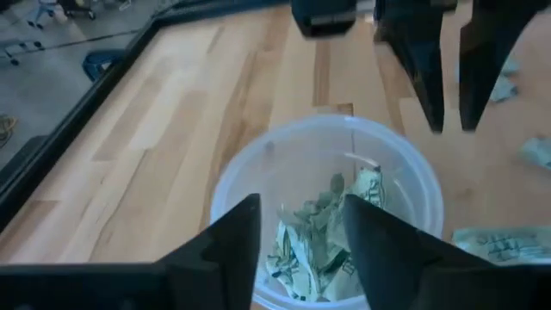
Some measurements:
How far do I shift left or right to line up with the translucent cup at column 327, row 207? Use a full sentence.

The TCP must translate sideways to align with the translucent cup at column 327, row 207, by 19 mm right.

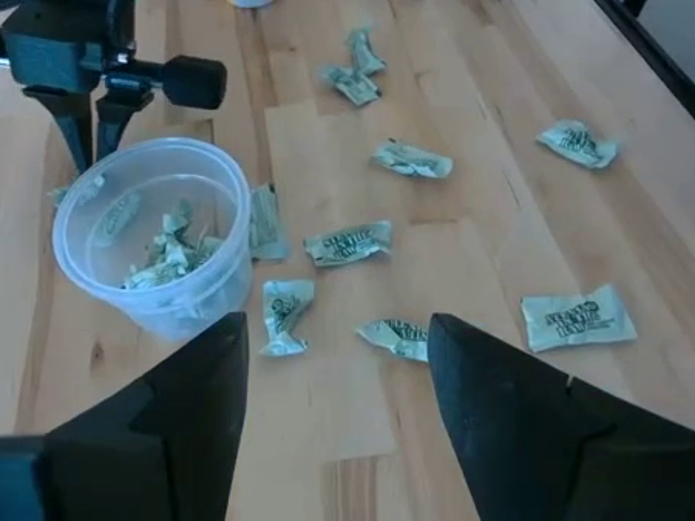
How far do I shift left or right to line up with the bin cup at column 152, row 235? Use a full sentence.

The TCP must translate sideways to align with the bin cup at column 152, row 235, by 105 mm left.

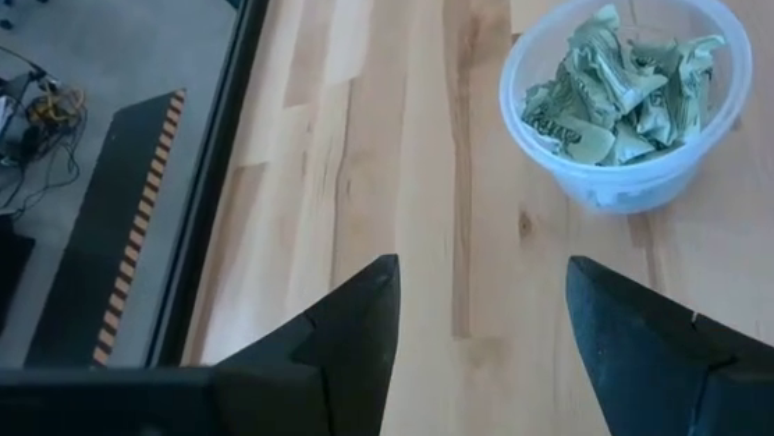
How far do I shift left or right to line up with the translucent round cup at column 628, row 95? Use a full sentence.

The TCP must translate sideways to align with the translucent round cup at column 628, row 95, by 70 mm right.

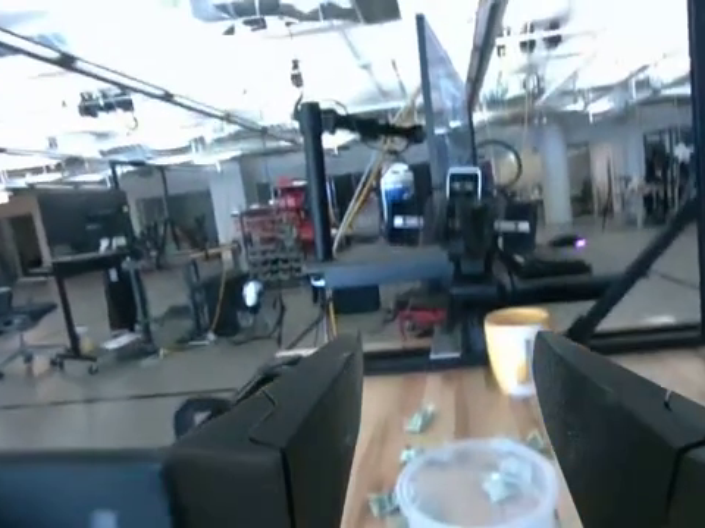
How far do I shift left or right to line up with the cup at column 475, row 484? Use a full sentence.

The TCP must translate sideways to align with the cup at column 475, row 484, by 41 mm right.

